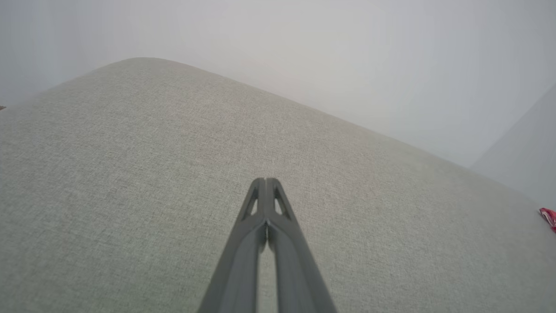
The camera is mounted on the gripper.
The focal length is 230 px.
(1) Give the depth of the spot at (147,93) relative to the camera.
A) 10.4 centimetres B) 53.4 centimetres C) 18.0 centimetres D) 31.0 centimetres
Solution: D
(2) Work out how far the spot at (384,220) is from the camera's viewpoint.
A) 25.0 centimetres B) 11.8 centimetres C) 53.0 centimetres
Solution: A
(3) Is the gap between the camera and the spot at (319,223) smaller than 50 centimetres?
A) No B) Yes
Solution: B
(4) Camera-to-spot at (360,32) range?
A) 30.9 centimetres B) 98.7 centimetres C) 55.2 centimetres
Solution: C
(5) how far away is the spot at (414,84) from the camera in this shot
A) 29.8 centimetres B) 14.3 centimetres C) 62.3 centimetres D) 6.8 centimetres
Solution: C
